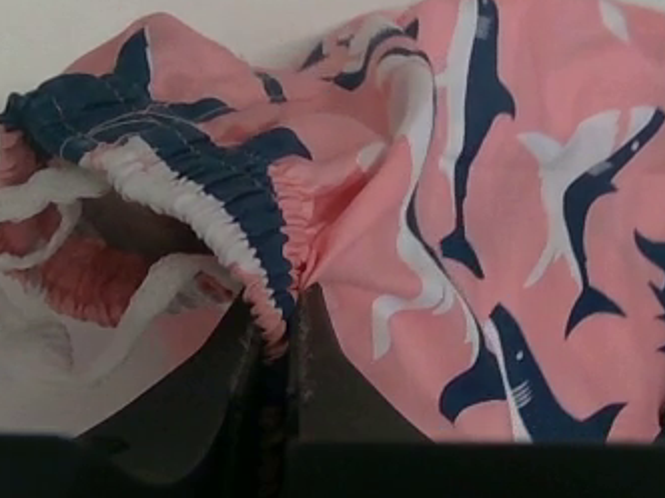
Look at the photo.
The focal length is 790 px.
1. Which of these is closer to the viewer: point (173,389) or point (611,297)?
Point (173,389).
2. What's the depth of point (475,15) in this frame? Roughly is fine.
40 centimetres.
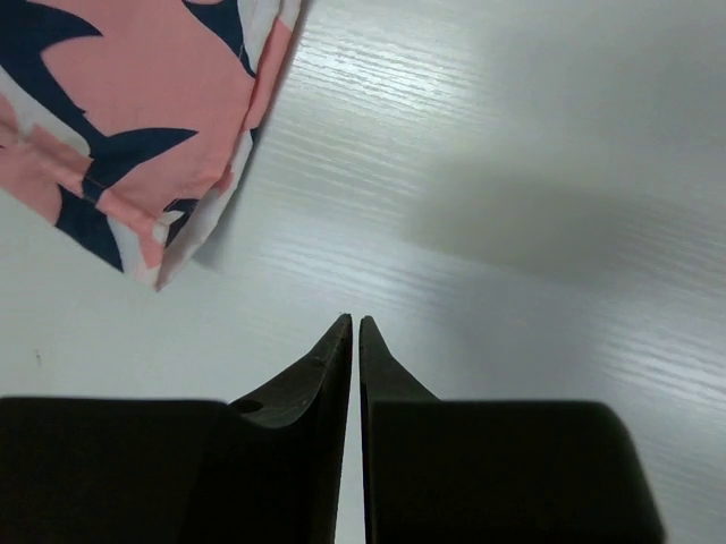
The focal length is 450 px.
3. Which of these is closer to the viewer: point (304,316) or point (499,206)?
Point (499,206).
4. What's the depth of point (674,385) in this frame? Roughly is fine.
18 centimetres.
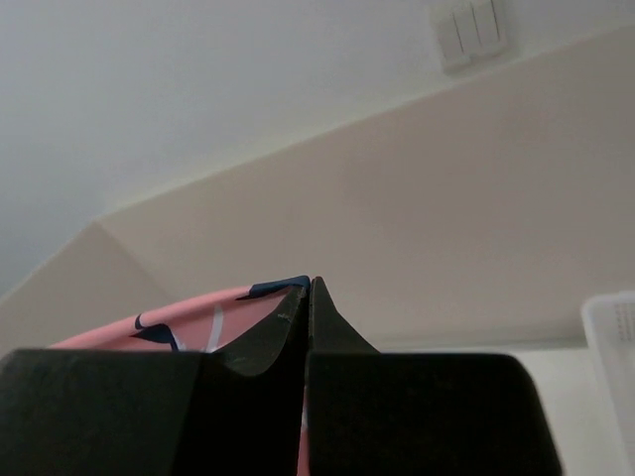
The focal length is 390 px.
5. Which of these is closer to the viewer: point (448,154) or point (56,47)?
Point (448,154).
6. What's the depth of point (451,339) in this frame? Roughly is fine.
84 centimetres.
